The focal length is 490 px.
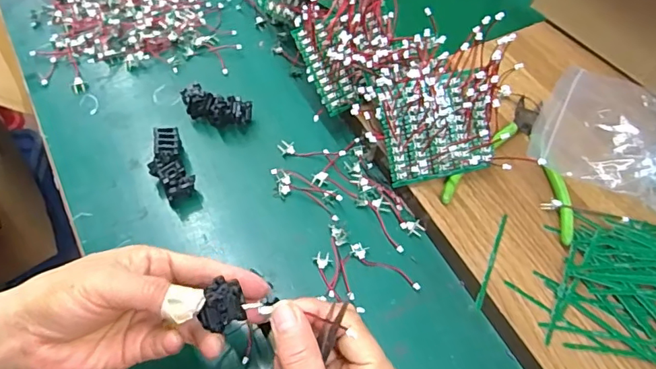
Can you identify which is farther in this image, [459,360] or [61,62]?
[61,62]

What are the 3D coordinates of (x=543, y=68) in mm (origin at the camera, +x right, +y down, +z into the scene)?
(220, -118, 497)

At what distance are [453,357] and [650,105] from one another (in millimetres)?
300

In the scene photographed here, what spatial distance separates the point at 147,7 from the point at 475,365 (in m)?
0.49

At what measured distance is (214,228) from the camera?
41.4cm

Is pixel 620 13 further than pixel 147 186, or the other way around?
pixel 620 13

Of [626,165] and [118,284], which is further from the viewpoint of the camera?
[626,165]

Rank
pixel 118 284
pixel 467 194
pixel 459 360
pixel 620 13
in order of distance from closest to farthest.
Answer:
1. pixel 118 284
2. pixel 459 360
3. pixel 467 194
4. pixel 620 13

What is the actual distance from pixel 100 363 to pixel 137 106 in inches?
10.67

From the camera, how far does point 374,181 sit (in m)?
0.44

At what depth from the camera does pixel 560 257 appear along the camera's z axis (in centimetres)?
37.8

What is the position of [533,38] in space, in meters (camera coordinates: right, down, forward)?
(0.218, -0.155, 0.518)

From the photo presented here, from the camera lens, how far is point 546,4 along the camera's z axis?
520mm

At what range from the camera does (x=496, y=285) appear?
0.37 meters

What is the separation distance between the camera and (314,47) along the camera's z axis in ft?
1.42

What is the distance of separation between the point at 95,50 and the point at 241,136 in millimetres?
191

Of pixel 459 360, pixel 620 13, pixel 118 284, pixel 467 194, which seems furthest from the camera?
pixel 620 13

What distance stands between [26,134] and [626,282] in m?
1.01

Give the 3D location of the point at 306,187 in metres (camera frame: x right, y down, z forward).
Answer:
(-0.019, 0.003, 0.432)

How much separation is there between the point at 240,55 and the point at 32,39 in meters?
0.22

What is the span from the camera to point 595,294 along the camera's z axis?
1.186ft

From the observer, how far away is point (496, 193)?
1.346ft

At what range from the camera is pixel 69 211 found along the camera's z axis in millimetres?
417
